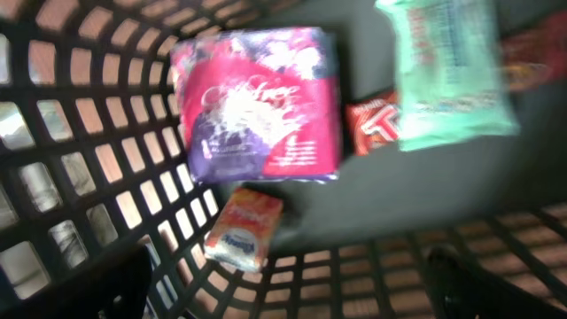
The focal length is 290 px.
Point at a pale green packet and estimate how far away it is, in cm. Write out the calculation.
Pixel: (454, 98)
Opposite edges: (396, 75), (496, 58)
Apparent size = sqrt((496 - 396)^2 + (75 - 58)^2) = 101 px
True size: about 7.3 cm
Depth = focal length * true size / apparent size = 290 * 7.3 / 101 = 21.0 cm
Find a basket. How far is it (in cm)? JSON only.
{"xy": [101, 194], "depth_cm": 18.7}
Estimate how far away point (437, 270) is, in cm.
8.9
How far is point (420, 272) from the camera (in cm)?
23.1
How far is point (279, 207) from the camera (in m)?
0.291
